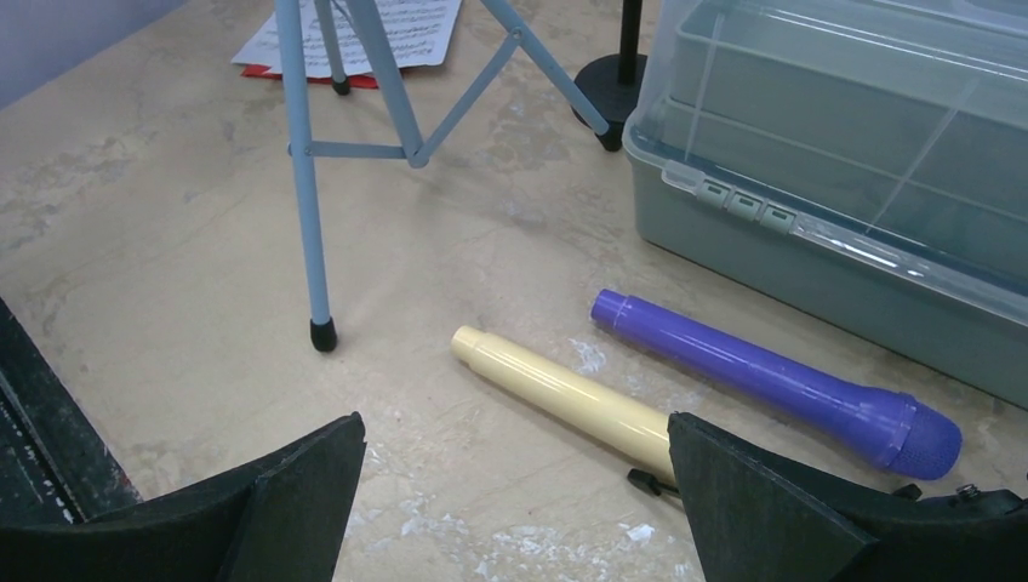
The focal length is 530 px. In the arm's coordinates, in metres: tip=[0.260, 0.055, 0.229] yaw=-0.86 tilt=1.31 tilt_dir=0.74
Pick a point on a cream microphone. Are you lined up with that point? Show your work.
Cream microphone: at (618, 421)
Where the gripper would land if it went straight down: (553, 542)
Error right in the image ≈ 0.046 m
Error up in the image ≈ 0.064 m
Image right, in the arm's axes = (cos(yaw), sin(yaw)) = (cos(-0.86), sin(-0.86)) = (0.652, -0.758)
Image up, in the arm's axes = (-sin(yaw), cos(yaw)) = (0.758, 0.652)
Move = error right × image right + error up × image up = 0.046 × (0.652, -0.758) + 0.064 × (0.758, 0.652) = (0.079, 0.007) m
Target = tip + move = (0.260, 0.055) + (0.079, 0.007) = (0.339, 0.062) m
Distance to move = √(0.079² + 0.007²) = 0.079 m
Lined up (within 0.02 m)? 0.079 ≥ 0.02, so no
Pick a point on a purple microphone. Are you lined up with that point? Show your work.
Purple microphone: at (897, 433)
Where the gripper would land if it went straight down: (553, 542)
Error right in the image ≈ 0.204 m
Error up in the image ≈ 0.045 m
Image right, in the arm's axes = (cos(yaw), sin(yaw)) = (cos(-0.86), sin(-0.86)) = (0.652, -0.758)
Image up, in the arm's axes = (-sin(yaw), cos(yaw)) = (0.758, 0.652)
Move = error right × image right + error up × image up = 0.204 × (0.652, -0.758) + 0.045 × (0.758, 0.652) = (0.167, -0.125) m
Target = tip + move = (0.260, 0.055) + (0.167, -0.125) = (0.427, -0.070) m
Distance to move = √(0.167² + (-0.125)²) = 0.209 m
Lined up (within 0.02 m)? 0.209 ≥ 0.02, so no
